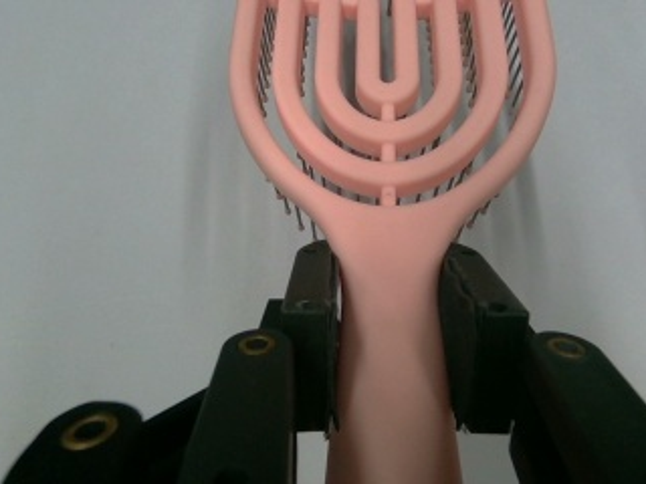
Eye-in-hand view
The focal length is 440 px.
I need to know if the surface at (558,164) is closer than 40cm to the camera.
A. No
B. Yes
B
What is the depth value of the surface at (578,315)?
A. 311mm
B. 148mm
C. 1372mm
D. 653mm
B
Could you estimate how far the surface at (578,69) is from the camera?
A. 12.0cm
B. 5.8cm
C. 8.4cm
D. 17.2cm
D
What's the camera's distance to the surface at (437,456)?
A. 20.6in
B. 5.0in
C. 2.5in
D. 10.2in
C
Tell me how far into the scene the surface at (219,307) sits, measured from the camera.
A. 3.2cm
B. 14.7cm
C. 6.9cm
B
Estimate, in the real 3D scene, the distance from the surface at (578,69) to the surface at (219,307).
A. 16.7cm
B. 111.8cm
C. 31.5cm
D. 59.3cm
A
